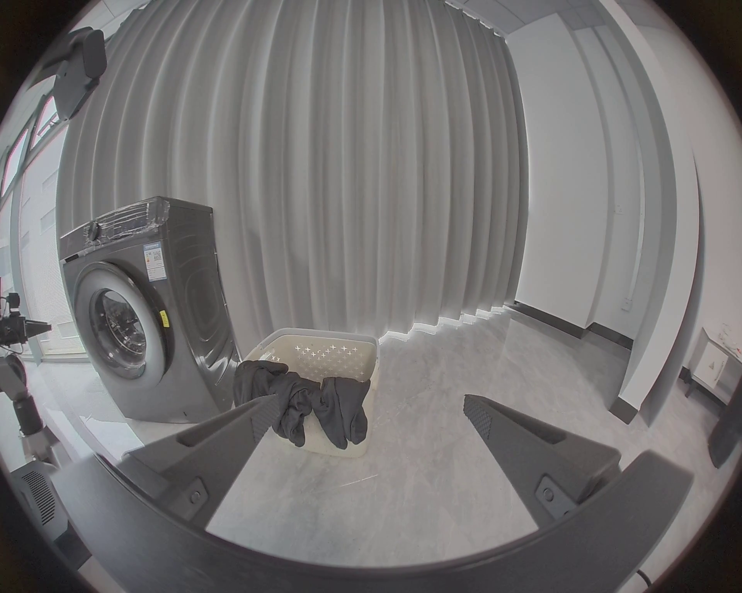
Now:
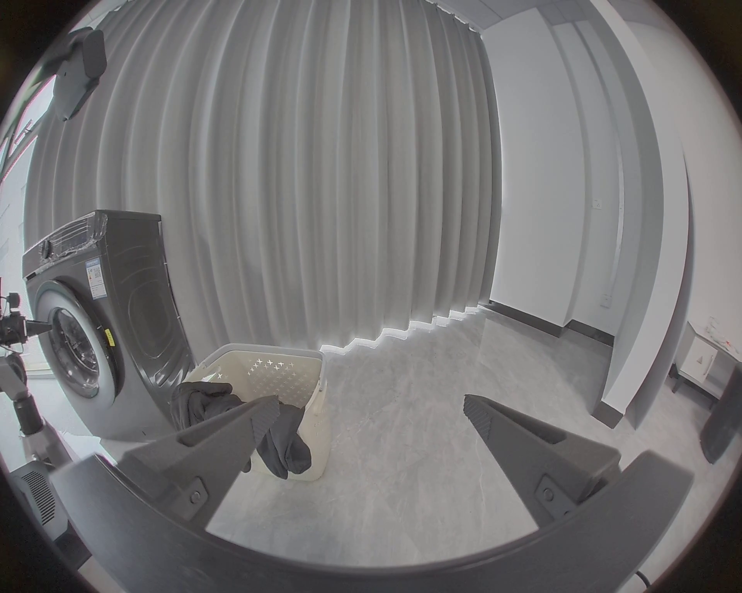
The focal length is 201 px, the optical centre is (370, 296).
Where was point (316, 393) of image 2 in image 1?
[376, 369]
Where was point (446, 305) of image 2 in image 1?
[473, 304]
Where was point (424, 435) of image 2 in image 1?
[458, 419]
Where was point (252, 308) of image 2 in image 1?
[295, 299]
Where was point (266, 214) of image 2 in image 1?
[314, 212]
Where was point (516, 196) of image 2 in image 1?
[542, 200]
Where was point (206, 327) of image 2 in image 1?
[250, 315]
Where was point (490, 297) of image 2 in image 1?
[516, 297]
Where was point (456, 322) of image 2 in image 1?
[482, 320]
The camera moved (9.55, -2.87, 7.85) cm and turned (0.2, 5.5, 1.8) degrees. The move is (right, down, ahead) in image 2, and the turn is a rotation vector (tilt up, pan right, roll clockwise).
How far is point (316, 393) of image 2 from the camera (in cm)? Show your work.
Match in image 1: (376, 369)
Lens distortion: too large to triangulate
Depth ≈ 41.7 cm
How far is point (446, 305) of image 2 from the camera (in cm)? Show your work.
Match in image 1: (473, 304)
Lens distortion: small
With the camera's turn undone = (473, 304) rotated by (-0.2, -5.5, -1.8) degrees = (450, 302)
Parallax in x = 450 - 446 = 4 px, too small to triangulate
Depth ≈ 149.9 cm
